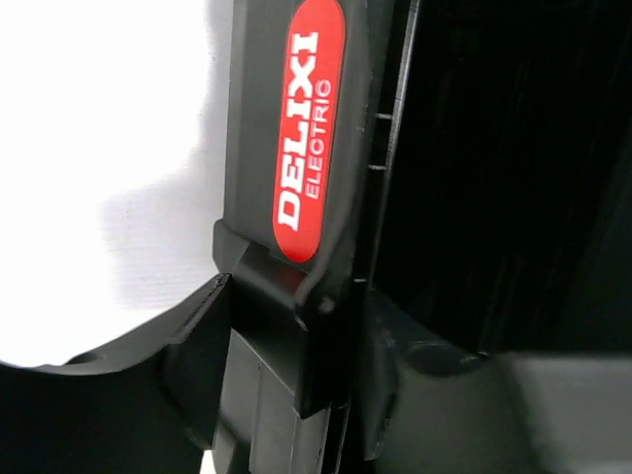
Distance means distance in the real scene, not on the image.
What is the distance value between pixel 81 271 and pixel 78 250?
1.3 cm

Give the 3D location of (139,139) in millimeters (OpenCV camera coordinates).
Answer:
(-101, -56, 229)

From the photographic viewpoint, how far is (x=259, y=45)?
0.138m

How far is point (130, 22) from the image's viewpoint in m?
0.209

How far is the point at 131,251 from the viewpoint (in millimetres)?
247

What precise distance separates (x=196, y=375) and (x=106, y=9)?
7.86 inches

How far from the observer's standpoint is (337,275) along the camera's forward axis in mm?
110

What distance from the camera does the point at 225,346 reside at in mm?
130

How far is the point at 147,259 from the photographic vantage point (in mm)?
253

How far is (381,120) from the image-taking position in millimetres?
101

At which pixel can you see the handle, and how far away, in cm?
(295, 329), 11.3 cm

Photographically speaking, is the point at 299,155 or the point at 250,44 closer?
the point at 299,155

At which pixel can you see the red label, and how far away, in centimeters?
(308, 133), 11.7 centimeters

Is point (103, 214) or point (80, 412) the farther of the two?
point (103, 214)

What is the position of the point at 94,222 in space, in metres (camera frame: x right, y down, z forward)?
(-0.130, -0.009, 0.233)

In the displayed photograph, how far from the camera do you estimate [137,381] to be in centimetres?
6.5

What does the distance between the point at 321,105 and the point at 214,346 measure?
74 millimetres

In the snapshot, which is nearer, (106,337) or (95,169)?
(95,169)

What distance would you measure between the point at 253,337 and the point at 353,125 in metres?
0.074
